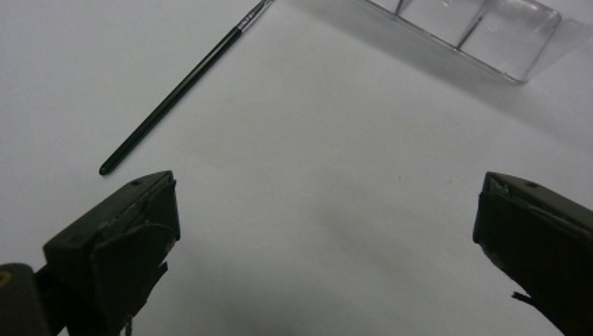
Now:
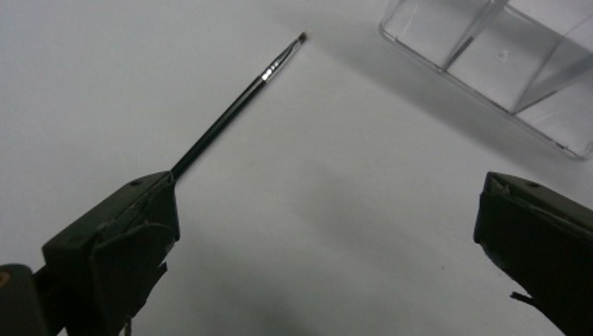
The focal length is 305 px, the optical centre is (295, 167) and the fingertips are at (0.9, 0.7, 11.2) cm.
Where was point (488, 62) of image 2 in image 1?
[435, 6]
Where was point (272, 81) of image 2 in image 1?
[246, 32]
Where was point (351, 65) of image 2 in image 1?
[317, 15]
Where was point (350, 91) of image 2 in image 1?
[315, 37]
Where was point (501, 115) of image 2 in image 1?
[447, 50]
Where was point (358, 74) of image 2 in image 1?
[322, 23]
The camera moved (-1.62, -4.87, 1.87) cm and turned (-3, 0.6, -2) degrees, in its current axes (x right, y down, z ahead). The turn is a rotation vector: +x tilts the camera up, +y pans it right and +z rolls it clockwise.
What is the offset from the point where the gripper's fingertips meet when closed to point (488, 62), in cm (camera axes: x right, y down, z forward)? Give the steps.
Same point in image 1: (435, 6)
Lens distortion: small
Corrected for the turn = (435, 6) rotated by (3, -0.6, 2) degrees = (441, -9)
Parallax in y = -9 - 62 = -71 px
Pixels from centre = -9 - 167 = -176 px
Depth = (focal length * move down - pixels from centre * move ahead) / parallax = (305 * (-4.87) - (-176) * 1.87) / (-71) = (-1485.35 - (-329.12)) / (-71) = -1156.23 / (-71) = 16.3 cm
Right of the camera = (x - centre x) * depth / focal length = (488 - 295) * 16.3 / 305 = 10.3 cm
Down from the camera = (y - centre y) * depth / focal length = (62 - 167) * 16.3 / 305 = -5.6 cm
From the fingertips = (right, down, depth) - fingertips = (10.3, -5.6, 16.3) - (0.9, 0.7, 11.2) = (9.4, -6.3, 5.1) cm
If I closed now, would that point be between the fingertips? no
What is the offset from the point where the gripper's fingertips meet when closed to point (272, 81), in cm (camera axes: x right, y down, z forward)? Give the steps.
Same point in image 1: (246, 32)
Lens distortion: small
Corrected for the turn = (246, 32) rotated by (3, -0.6, 2) degrees = (247, 10)
Parallax in y = 10 - 81 = -71 px
Pixels from centre = 10 - 167 = -157 px
Depth = (focal length * move down - pixels from centre * move ahead) / parallax = (305 * (-4.87) - (-157) * 1.87) / (-71) = (-1485.35 - (-293.59)) / (-71) = -1191.76 / (-71) = 16.8 cm
Right of the camera = (x - centre x) * depth / focal length = (272 - 295) * 16.8 / 305 = -1.3 cm
Down from the camera = (y - centre y) * depth / focal length = (81 - 167) * 16.8 / 305 = -4.7 cm
From the fingertips = (right, down, depth) - fingertips = (-1.3, -4.7, 16.8) - (0.9, 0.7, 11.2) = (-2.2, -5.4, 5.6) cm
If I closed now, would that point be between the fingertips? no
